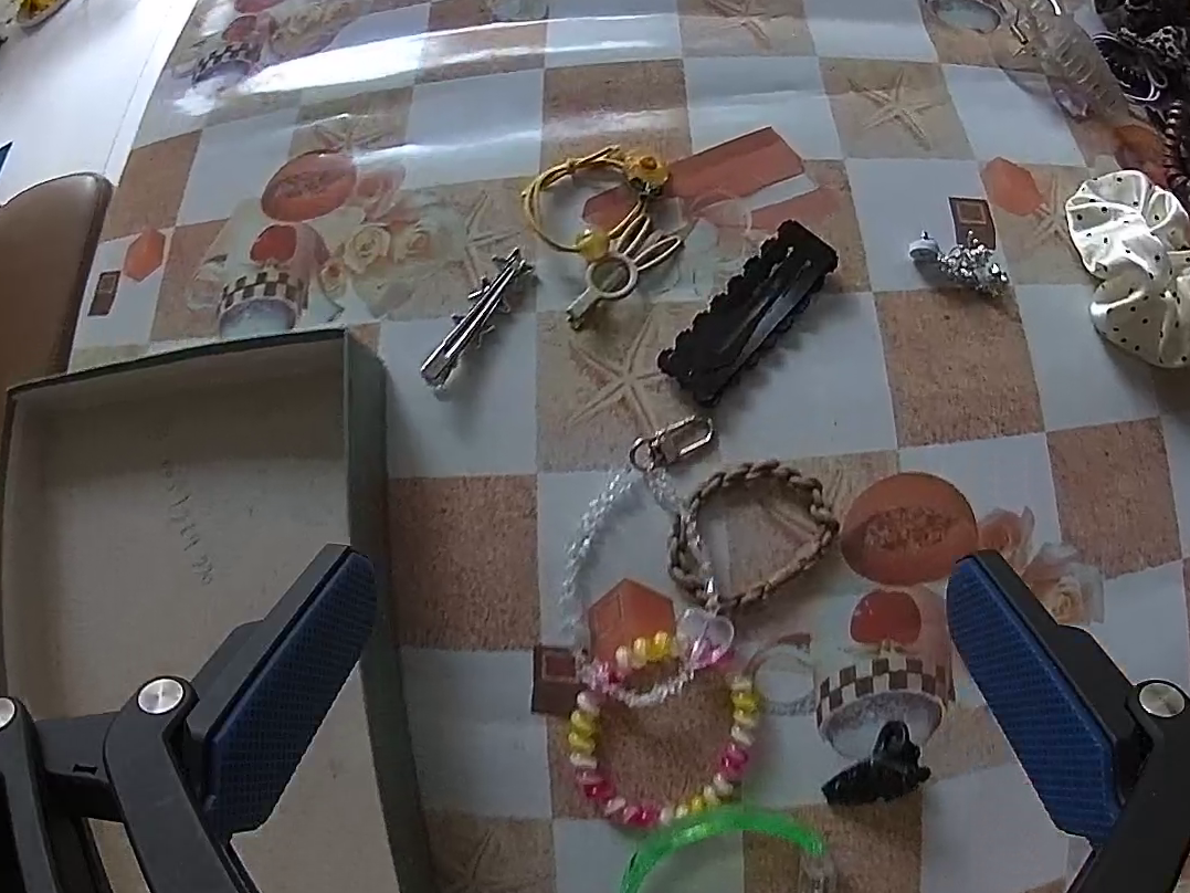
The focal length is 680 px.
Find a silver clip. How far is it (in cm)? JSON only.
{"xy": [476, 316], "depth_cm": 25.5}
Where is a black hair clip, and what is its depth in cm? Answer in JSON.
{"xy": [749, 313], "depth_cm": 25.5}
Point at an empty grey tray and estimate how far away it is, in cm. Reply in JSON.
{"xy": [97, 418], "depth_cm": 24.1}
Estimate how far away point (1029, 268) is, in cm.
26.6
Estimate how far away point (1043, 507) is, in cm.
23.1
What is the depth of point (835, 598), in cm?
22.4
